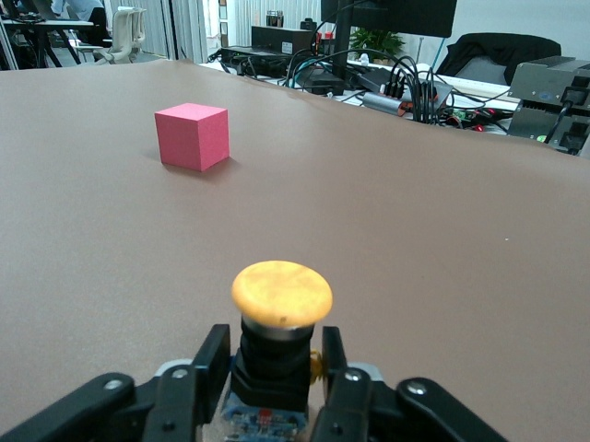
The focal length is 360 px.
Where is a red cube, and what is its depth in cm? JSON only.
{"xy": [194, 131], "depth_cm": 38.5}
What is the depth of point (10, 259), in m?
0.261
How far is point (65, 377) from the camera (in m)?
0.182
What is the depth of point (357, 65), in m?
1.042
